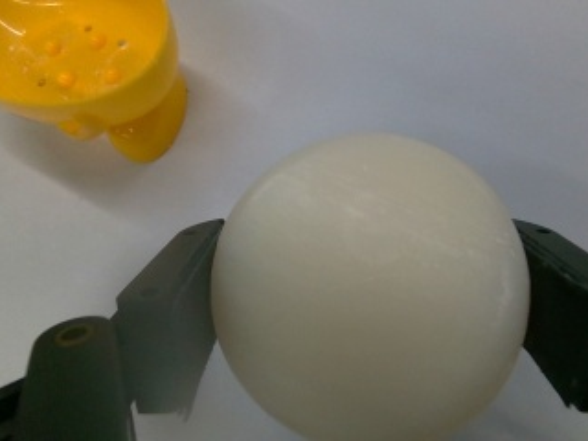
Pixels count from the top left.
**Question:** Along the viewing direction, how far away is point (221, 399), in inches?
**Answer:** 5.9 inches.

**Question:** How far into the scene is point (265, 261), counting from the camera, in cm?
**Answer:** 7.7 centimetres.

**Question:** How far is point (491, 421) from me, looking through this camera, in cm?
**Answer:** 13.0 centimetres.

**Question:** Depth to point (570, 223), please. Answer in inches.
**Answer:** 5.6 inches.

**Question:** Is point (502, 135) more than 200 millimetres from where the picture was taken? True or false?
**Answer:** False.

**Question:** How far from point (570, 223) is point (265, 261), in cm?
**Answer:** 12.7 centimetres.

